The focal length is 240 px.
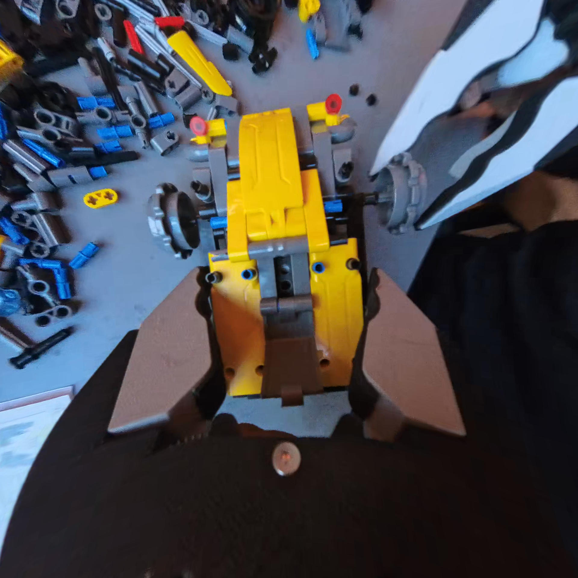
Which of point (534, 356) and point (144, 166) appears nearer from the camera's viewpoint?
point (144, 166)

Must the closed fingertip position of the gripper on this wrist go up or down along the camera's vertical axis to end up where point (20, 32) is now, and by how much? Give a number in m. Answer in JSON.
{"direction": "up", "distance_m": 0.103}

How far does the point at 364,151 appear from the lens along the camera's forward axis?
20.8cm

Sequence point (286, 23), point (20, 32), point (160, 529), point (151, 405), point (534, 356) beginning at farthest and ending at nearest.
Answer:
point (534, 356)
point (286, 23)
point (20, 32)
point (151, 405)
point (160, 529)

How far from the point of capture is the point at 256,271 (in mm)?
114

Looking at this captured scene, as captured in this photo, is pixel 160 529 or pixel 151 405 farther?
pixel 151 405

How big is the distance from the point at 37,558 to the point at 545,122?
24.0 centimetres

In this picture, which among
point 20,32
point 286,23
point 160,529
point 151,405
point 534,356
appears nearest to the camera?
point 160,529

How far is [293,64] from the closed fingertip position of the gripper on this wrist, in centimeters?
15.0

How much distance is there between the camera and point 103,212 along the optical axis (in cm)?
13.5

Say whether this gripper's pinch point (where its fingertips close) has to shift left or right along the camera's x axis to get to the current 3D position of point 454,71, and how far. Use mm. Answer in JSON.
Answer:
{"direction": "right", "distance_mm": 87}

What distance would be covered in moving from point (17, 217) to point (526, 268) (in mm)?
393

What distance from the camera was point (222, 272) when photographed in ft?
0.38

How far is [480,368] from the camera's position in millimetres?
237

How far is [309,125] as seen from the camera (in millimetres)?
116

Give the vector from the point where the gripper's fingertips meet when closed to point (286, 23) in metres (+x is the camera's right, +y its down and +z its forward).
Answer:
(-0.002, -0.173, 0.020)

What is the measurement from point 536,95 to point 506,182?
4.3 cm

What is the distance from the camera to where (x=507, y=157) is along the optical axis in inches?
5.41

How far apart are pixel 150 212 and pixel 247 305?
0.06 meters

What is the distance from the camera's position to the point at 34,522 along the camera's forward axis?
0.04 metres

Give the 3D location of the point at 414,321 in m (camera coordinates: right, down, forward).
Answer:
(0.047, 0.012, 0.091)

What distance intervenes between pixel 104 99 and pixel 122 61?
24 mm

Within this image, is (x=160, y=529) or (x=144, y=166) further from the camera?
(x=144, y=166)

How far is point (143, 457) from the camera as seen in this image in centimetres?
5.3

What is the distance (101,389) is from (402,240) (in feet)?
0.80

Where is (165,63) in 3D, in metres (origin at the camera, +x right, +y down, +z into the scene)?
(-0.070, -0.128, 0.138)

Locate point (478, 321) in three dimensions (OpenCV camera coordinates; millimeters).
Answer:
(195, 34, 250)
